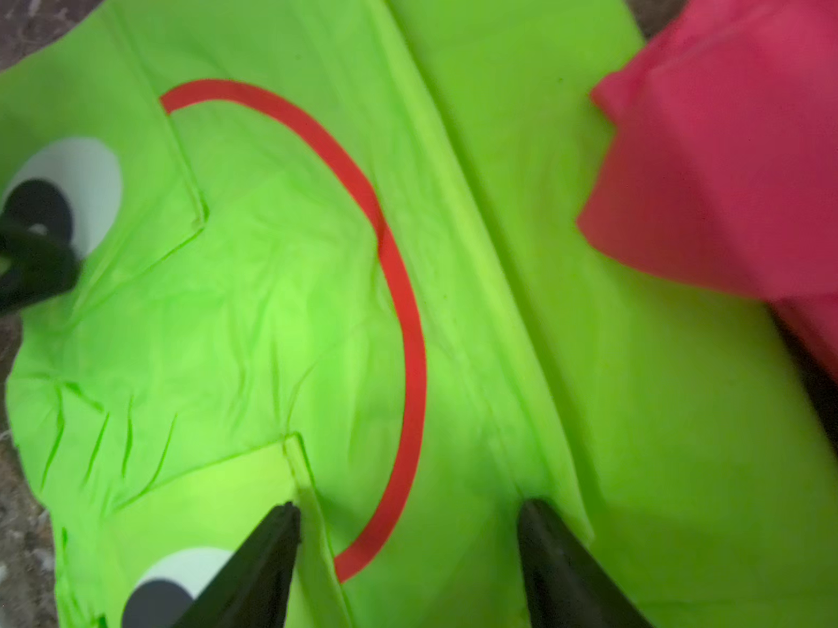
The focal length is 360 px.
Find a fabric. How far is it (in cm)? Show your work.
Location: (346, 288)
Endpoints: (23, 321), (767, 319)
Apparent size = sqrt((767 - 23)^2 + (321 - 319)^2) = 744 px
Physical size: about 23.3 cm
Depth = focal length * physical size / apparent size = 360 * 23.3 / 744 = 11.3 cm
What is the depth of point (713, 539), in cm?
8.8
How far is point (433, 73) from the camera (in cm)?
10.5
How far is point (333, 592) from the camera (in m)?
0.10
